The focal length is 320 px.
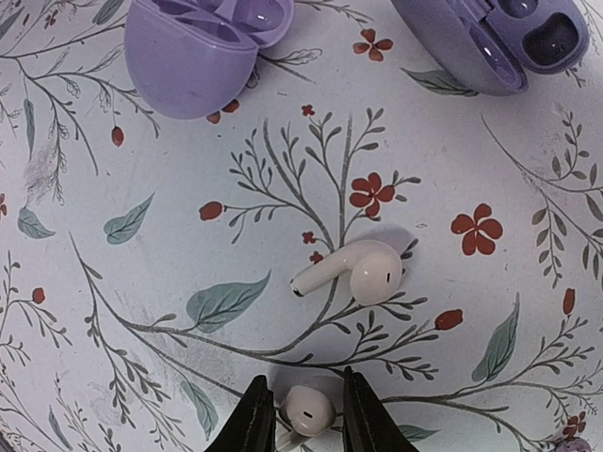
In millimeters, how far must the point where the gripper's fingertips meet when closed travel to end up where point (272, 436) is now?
22

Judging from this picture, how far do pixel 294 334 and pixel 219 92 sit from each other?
2.93 inches

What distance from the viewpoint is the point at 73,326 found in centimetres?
10.8

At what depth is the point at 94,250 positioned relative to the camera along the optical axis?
0.346 feet

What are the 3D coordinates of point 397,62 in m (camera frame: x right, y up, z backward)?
(0.030, 0.052, -0.091)

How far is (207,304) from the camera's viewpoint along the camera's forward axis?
0.328 feet

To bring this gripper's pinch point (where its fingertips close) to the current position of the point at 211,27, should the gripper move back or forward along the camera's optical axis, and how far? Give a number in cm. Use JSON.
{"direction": "back", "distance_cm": 1.7}

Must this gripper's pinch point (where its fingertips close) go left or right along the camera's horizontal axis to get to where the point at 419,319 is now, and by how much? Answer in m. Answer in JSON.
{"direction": "right", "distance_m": 0.035}

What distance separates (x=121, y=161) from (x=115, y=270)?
1.59 inches

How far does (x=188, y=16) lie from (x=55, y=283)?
119 mm

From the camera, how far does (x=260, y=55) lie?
9.7 cm

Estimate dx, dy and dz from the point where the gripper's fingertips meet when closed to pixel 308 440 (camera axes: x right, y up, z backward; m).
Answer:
(0.001, -0.025, -0.003)

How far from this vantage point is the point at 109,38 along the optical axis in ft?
0.343

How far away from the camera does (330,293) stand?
0.312 feet

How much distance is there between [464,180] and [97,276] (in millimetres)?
134

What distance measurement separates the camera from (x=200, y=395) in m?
0.101

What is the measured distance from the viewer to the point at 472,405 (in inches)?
3.52

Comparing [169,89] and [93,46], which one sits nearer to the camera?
[169,89]

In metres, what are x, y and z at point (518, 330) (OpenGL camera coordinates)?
(0.073, -0.036, -0.087)

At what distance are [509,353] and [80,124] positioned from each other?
0.184 meters

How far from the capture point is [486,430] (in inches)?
3.49

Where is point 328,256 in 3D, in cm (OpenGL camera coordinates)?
(0.7, -0.9, -9.2)

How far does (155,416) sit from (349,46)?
155mm

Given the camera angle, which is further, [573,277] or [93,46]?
[93,46]

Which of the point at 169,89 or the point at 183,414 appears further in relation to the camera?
the point at 183,414
